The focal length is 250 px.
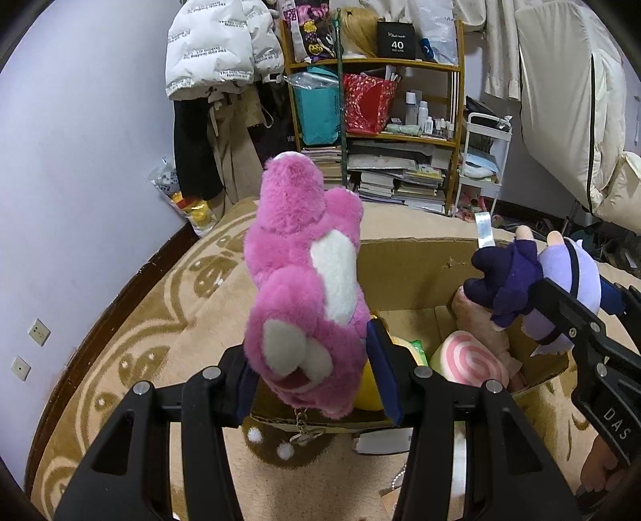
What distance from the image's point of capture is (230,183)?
1.036m

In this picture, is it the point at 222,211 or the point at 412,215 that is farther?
the point at 222,211

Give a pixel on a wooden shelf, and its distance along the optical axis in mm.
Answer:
(420, 139), 838 mm

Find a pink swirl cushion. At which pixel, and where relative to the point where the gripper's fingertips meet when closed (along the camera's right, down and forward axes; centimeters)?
(468, 360), offset (13.4, 5.2, 4.4)

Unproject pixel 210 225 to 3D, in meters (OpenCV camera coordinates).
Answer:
(-0.508, -0.171, 1.096)

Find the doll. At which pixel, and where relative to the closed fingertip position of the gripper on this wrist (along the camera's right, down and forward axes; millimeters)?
(525, 280), offset (115, -24, -31)

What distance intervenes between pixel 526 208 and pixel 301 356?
158.2 centimetres

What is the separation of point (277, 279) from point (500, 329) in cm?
14.4

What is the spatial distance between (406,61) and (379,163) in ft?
1.547

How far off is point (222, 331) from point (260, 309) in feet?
0.775

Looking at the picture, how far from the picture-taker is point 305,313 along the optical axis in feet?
0.276

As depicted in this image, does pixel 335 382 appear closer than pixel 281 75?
Yes

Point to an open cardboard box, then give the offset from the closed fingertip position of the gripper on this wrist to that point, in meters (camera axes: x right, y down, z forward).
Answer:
[416,264], offset (0.096, -0.032, 0.095)

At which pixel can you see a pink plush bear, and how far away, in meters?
(308, 280), 0.091 meters

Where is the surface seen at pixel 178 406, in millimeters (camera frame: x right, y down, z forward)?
(-45, 47, 61)

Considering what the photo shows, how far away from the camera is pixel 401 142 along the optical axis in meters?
0.899

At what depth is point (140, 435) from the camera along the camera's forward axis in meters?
0.041

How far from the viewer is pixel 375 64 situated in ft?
2.313

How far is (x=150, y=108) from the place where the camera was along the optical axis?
76.6 centimetres

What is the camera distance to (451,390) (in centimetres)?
6.4

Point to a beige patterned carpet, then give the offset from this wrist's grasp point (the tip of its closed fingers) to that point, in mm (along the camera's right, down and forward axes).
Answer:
(160, 320), offset (-240, 56, 186)

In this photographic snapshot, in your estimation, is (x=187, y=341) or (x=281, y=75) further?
(x=281, y=75)

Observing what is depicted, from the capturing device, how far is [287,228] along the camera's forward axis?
97 millimetres
